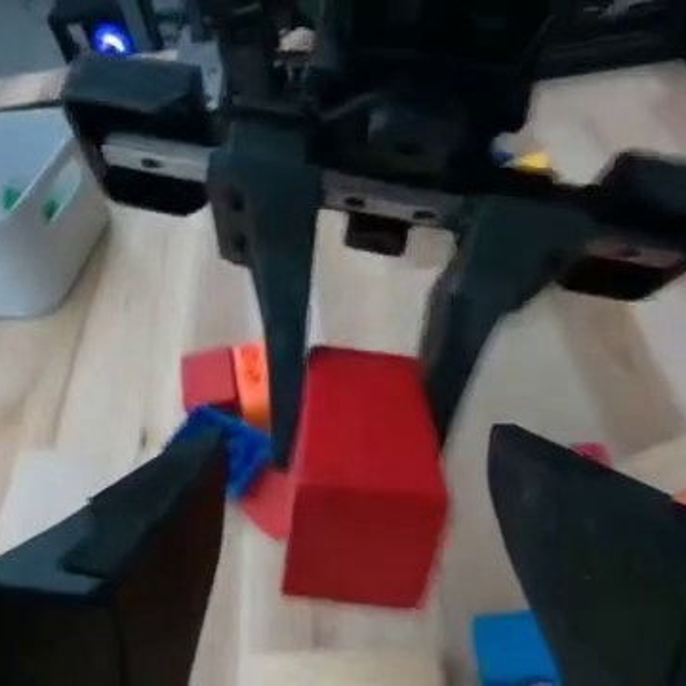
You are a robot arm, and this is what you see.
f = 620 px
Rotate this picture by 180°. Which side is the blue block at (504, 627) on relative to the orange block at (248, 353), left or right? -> left
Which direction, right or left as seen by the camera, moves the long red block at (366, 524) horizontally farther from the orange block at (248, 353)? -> right
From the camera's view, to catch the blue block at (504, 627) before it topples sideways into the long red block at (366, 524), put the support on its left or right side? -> left
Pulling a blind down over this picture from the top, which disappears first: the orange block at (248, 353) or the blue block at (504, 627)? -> the orange block
